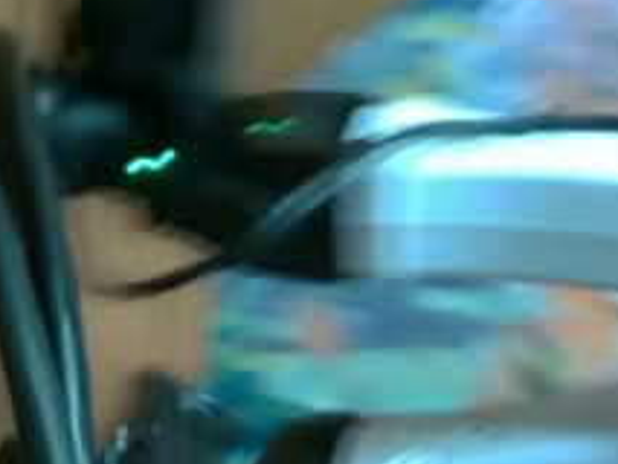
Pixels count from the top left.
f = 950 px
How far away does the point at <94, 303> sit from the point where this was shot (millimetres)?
I'd estimate 634 mm.
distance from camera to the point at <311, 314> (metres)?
The point at <311, 314> sits about 1.229 m away.
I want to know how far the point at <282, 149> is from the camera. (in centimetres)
36.7 cm or so.
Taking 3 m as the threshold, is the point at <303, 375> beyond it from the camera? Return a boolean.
False
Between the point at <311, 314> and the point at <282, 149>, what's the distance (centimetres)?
Close to 87.3 cm.
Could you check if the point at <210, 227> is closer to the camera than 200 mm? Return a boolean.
False
